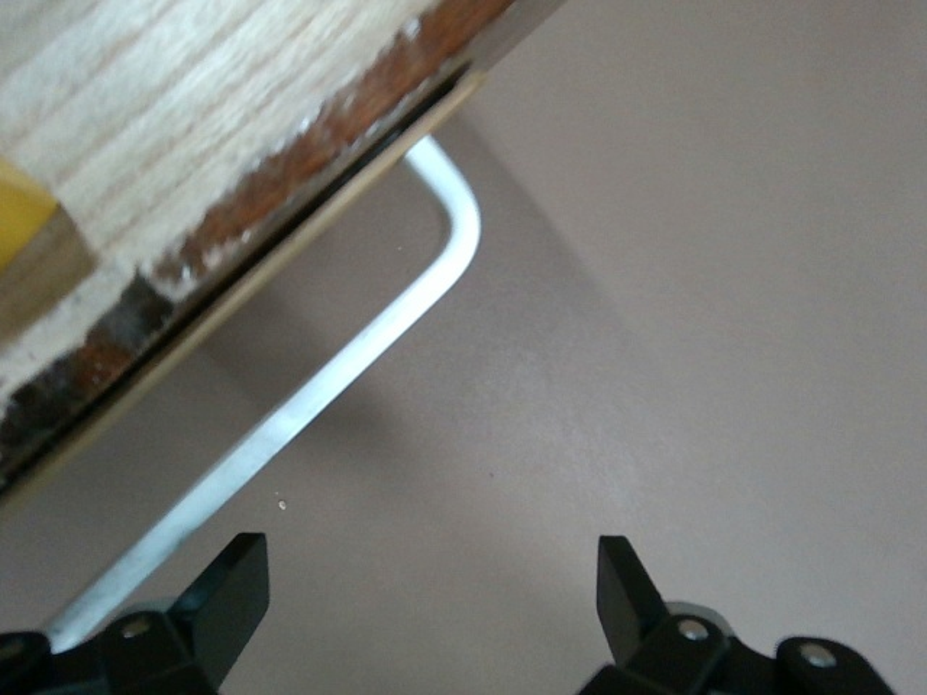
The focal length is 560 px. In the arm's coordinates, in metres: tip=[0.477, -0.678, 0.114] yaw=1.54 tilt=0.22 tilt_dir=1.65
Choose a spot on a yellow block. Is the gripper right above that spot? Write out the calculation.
Yellow block: at (26, 206)
Going straight down, the gripper lands at: (394, 463)
Error right in the image ≈ -0.093 m
Error up in the image ≈ 0.099 m
Image right, in the arm's axes = (cos(yaw), sin(yaw)) = (cos(1.54), sin(1.54)) = (0.031, 1.000)
Image up, in the arm's axes = (-sin(yaw), cos(yaw)) = (-1.000, 0.031)
Move = error right * image right + error up * image up = -0.093 * (0.031, 1.000) + 0.099 * (-1.000, 0.031) = (-0.102, -0.090) m
Goal = tip + move = (0.477, -0.678) + (-0.102, -0.090) = (0.375, -0.768) m
Distance to move = sqrt((-0.102)^2 + (-0.090)^2) = 0.136 m
Lined up (within 0.02 m)? 0.136 >= 0.02, so no
